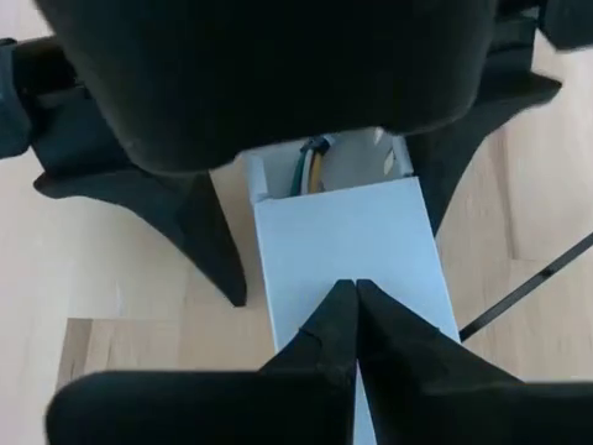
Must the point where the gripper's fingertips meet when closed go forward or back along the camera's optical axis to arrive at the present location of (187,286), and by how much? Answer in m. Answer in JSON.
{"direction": "forward", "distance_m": 0.029}

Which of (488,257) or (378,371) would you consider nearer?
(378,371)

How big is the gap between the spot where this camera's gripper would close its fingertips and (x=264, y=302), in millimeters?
40

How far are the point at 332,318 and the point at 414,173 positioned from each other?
57mm

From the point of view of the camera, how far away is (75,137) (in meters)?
0.095

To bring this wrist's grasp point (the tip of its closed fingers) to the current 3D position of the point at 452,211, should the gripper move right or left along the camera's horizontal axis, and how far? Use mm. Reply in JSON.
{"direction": "right", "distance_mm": 41}

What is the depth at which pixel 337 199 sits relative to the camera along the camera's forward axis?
0.370 ft

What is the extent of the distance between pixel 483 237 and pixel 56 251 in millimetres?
149

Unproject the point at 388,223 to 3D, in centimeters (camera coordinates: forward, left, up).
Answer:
(11.1, -2.6, 0.0)

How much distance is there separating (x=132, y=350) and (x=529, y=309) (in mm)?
135

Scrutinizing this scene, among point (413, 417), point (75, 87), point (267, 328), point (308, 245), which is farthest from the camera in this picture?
point (267, 328)

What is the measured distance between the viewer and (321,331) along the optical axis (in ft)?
0.239

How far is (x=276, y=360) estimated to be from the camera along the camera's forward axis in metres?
0.063

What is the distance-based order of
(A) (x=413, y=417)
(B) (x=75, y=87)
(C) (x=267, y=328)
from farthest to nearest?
(C) (x=267, y=328), (B) (x=75, y=87), (A) (x=413, y=417)

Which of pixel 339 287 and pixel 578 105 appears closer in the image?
pixel 339 287

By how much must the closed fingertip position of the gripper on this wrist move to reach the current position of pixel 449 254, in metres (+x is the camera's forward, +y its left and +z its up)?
(0.031, -0.038, 0.008)

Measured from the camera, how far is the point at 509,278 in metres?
0.138

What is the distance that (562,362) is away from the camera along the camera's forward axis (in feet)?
0.434

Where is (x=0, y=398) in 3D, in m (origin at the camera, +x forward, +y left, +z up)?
(0.130, 0.094, -0.056)

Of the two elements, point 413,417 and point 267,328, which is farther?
point 267,328

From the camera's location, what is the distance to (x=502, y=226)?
141 mm

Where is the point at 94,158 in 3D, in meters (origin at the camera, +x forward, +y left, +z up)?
(0.100, 0.049, 0.015)

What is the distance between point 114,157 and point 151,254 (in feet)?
0.156

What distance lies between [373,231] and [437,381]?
0.190 feet

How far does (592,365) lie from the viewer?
13.2cm

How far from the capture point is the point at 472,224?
141mm

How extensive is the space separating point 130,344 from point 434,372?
107mm
